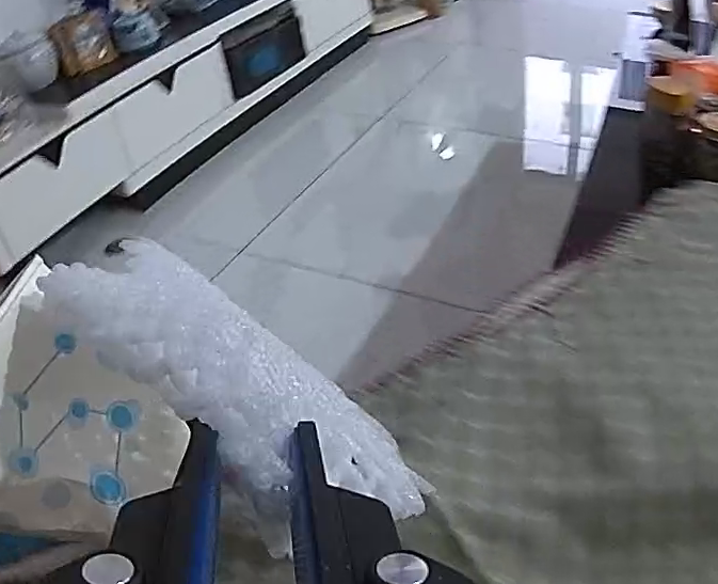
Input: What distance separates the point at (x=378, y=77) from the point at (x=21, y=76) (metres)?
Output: I'd say 1.314 metres.
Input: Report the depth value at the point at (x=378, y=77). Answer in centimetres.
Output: 238.7 centimetres or so.
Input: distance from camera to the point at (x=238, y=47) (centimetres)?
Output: It's roughly 196.6 centimetres from the lens.
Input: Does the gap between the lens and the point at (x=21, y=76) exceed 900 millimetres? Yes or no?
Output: Yes
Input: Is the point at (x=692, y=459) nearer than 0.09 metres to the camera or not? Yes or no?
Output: No
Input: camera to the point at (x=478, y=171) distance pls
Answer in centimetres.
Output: Approximately 178.0 centimetres.
